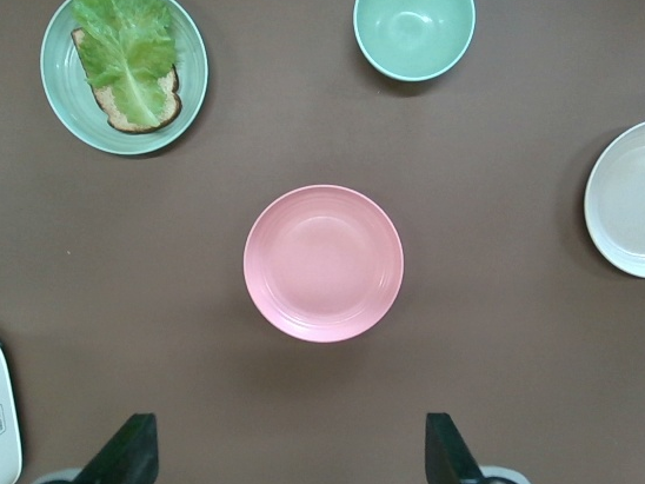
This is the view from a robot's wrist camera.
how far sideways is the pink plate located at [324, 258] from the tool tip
right: 1.3 cm
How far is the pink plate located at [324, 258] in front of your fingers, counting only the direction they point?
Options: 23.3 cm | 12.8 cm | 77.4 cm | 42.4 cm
42.4 cm
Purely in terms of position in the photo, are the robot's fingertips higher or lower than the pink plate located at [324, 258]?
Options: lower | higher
lower
